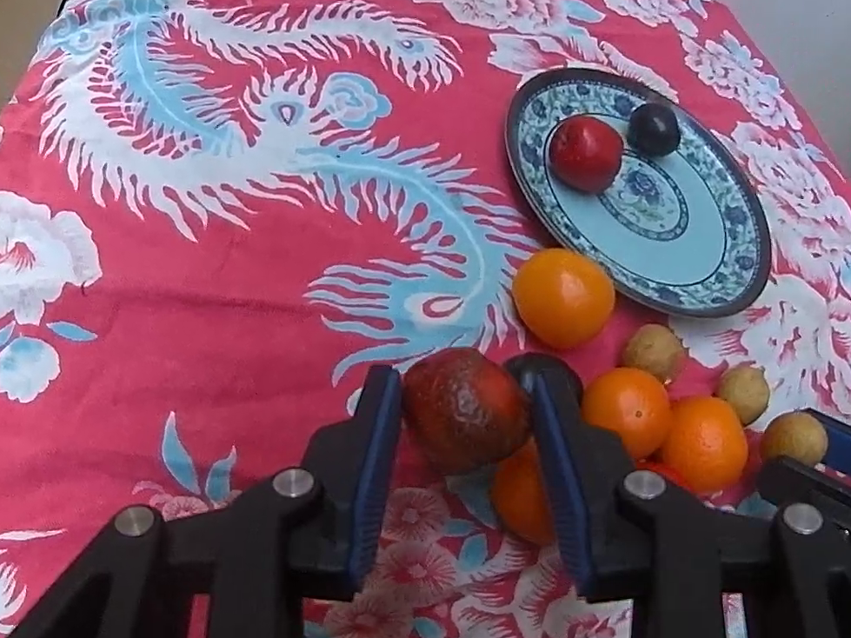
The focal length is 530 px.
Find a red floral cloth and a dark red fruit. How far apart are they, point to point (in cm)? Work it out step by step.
Red floral cloth: at (181, 261), depth ~ 15.9 cm
Dark red fruit: at (468, 417), depth ~ 11.3 cm
Offset in the image plane ~ 10.0 cm
Depth offset = 15.9 - 11.3 = 4.6 cm
Straight-line distance = sqrt(offset in the image plane**2 + depth offset**2) = sqrt(10.0**2 + 4.6**2) = 11.0 cm
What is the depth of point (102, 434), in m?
0.121
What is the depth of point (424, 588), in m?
0.125
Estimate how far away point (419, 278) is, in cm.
18.4
